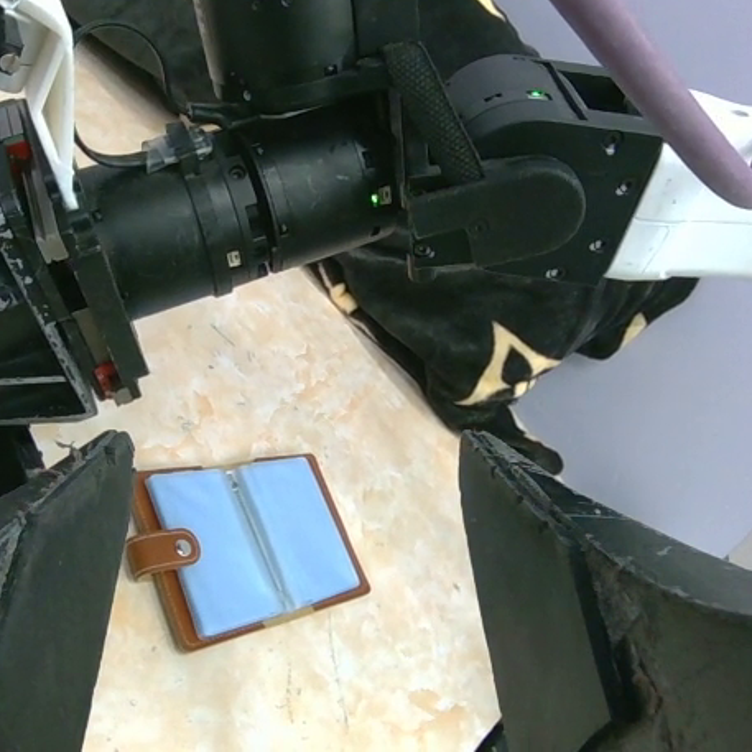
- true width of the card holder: 10 cm
